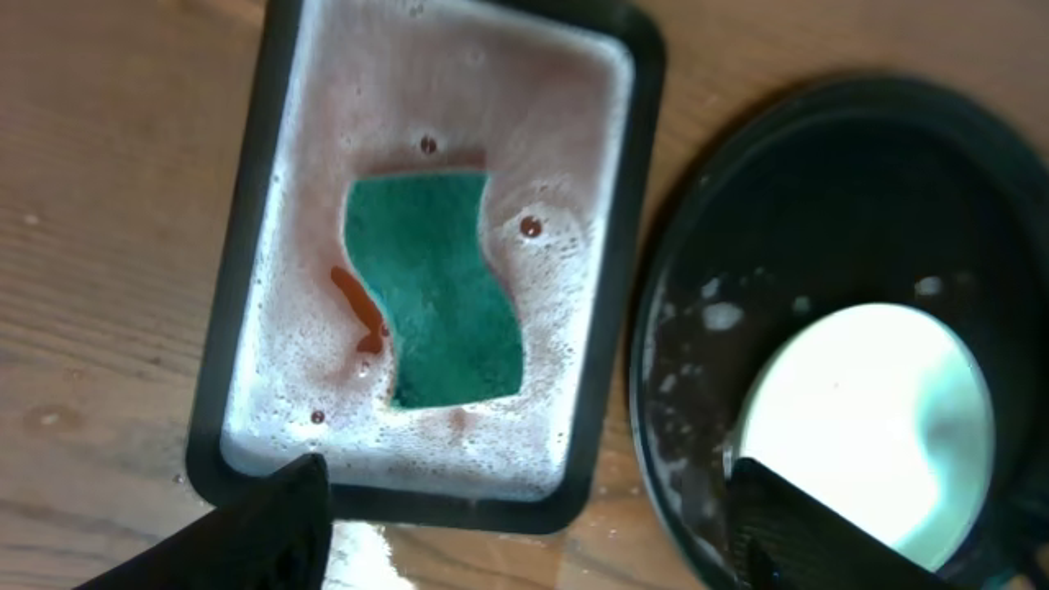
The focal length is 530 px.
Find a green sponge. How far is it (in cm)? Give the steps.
Location: (435, 285)
Edges: (407, 175), (459, 404)
Span in the image = √((459 − 407)² + (404 − 175)²) = 235 px
Physical span ≈ 11.3 cm
Distance from the camera = focal length × physical span / span in the image = 530 × 11.3 / 235 = 25.5 cm
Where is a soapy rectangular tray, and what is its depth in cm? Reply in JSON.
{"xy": [640, 197], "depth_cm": 30.3}
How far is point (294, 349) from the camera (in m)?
0.263
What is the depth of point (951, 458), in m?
0.360
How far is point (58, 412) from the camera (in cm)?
24.7
